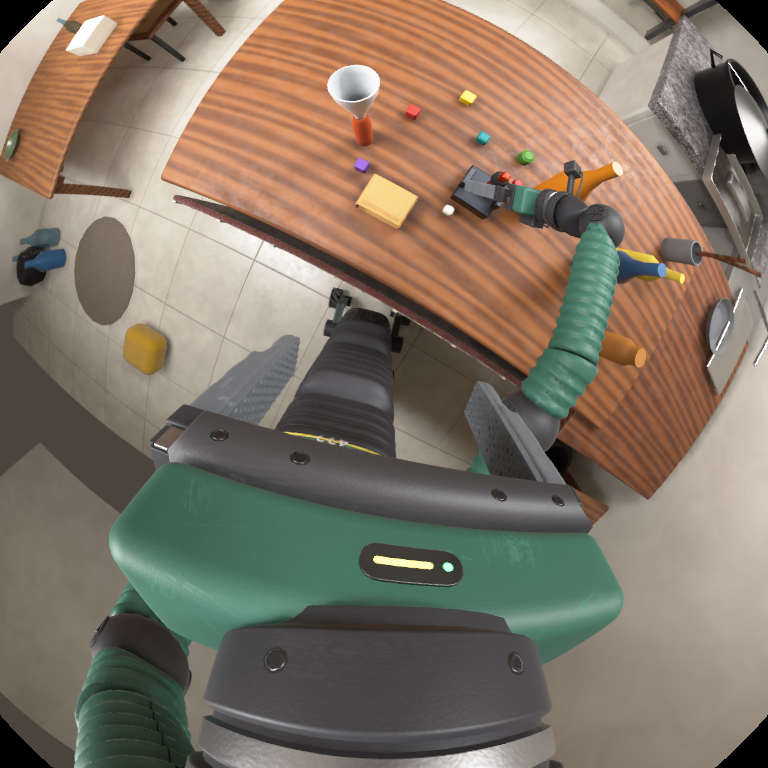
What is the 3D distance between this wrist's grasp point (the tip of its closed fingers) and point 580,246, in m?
0.347

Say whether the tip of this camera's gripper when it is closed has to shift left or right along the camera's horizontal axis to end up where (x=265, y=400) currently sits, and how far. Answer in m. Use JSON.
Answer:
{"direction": "left", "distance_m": 0.055}

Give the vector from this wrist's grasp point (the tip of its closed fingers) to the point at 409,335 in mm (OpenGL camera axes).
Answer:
(152, 286, -1628)

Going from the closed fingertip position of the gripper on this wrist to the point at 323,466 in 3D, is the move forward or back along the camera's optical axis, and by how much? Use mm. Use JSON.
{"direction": "back", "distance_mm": 119}

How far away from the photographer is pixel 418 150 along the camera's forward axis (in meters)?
0.656

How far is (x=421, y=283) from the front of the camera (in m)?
0.808

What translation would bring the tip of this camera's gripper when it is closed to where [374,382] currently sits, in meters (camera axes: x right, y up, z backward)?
(-0.028, 0.000, -0.690)

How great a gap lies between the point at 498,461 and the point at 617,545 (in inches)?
81.47

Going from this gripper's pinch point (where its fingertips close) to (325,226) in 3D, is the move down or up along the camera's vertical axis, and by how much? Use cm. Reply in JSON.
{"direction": "up", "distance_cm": 42.3}

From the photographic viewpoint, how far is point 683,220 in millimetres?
646

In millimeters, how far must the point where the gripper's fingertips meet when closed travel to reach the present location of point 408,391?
1781

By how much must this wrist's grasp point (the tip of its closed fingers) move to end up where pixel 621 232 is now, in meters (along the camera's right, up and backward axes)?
(0.325, 0.203, -0.108)

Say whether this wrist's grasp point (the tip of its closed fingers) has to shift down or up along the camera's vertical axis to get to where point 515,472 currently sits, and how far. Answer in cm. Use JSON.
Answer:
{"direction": "down", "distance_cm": 4.2}

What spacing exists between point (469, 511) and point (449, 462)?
224.3cm

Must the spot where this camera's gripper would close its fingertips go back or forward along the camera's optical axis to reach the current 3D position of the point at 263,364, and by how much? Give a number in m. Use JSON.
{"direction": "back", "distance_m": 0.056}

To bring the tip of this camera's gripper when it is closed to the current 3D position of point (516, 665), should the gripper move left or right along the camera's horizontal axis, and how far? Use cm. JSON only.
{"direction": "right", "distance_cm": 1.7}

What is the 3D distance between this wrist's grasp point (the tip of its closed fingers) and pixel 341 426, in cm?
56.8

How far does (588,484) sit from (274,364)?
238.2 centimetres

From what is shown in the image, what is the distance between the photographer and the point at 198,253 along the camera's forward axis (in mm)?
1589

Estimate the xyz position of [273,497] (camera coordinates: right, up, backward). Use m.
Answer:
(-0.021, -0.022, -0.054)
